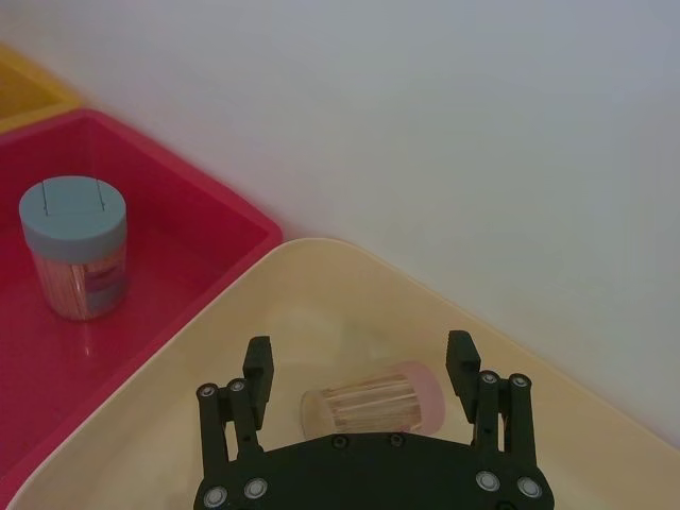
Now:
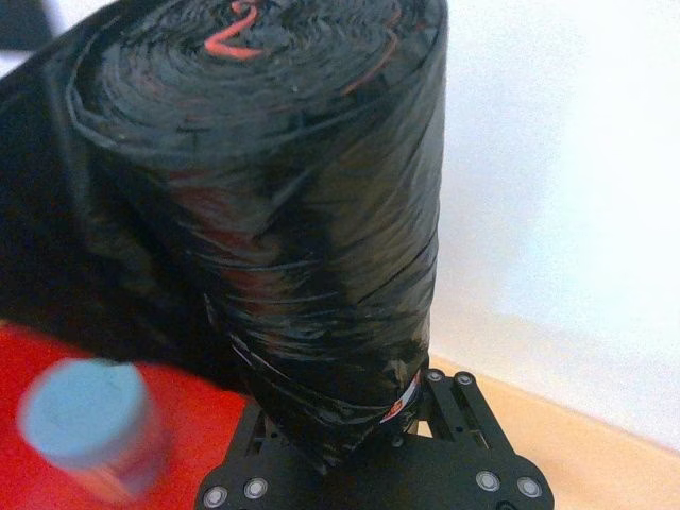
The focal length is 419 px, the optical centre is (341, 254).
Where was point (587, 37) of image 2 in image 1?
out of view
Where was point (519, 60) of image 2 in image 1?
out of view
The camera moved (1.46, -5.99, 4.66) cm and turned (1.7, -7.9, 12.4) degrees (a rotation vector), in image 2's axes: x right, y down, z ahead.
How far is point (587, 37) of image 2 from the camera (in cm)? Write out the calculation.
In image 1: out of view, so can't triangulate
Depth by eye ≈ 11.1 cm
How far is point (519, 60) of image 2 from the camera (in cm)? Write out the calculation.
In image 1: out of view, so can't triangulate
Depth by eye ≈ 12.1 cm
